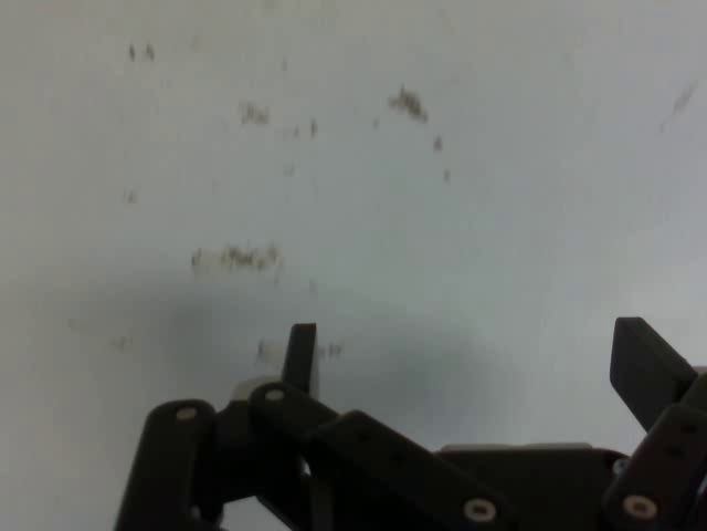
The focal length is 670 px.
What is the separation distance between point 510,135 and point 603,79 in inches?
1.76

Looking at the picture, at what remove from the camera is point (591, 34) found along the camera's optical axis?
28.1cm

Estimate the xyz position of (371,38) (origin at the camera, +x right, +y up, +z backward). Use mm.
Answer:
(7, 95, -281)

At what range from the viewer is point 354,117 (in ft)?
0.919

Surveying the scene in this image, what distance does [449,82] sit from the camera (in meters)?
0.281

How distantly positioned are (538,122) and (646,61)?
5.1 cm

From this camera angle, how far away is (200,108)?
0.921ft

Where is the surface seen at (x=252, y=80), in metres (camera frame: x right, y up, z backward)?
(-0.043, 0.077, -0.281)

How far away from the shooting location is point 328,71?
0.280 meters

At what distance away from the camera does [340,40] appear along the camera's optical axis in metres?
0.281

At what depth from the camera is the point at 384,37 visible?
11.05 inches

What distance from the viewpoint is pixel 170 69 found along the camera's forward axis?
281 mm

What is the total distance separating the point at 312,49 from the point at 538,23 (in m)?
0.095

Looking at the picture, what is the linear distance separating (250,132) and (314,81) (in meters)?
0.034

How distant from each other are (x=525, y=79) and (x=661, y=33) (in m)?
0.059

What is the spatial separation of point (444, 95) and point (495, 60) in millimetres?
26

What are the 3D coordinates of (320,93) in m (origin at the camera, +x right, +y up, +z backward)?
(-0.014, 0.072, -0.280)

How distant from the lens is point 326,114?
0.280m
